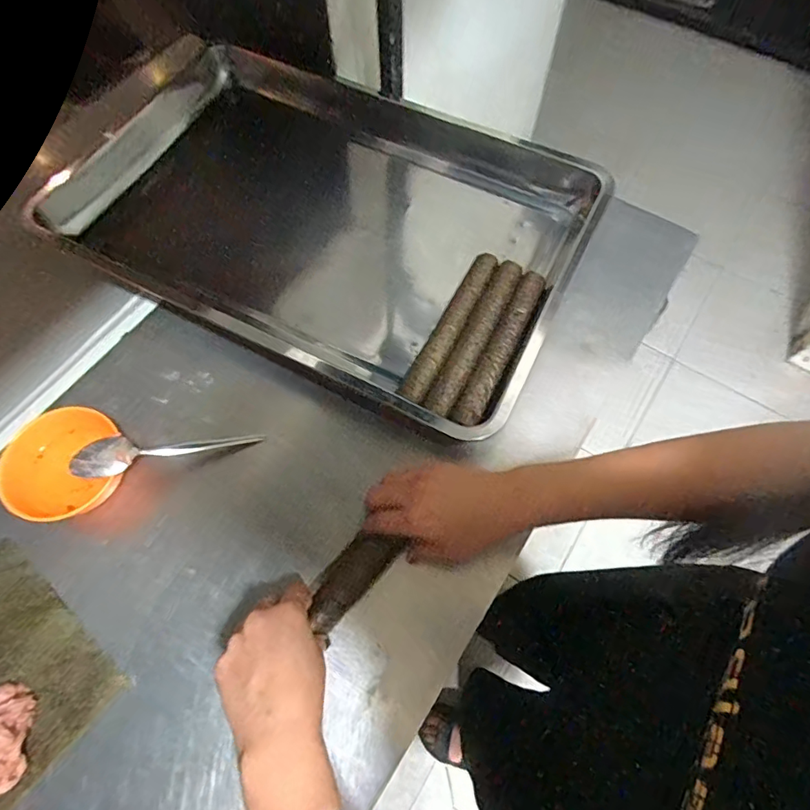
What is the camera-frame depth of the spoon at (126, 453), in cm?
48.0
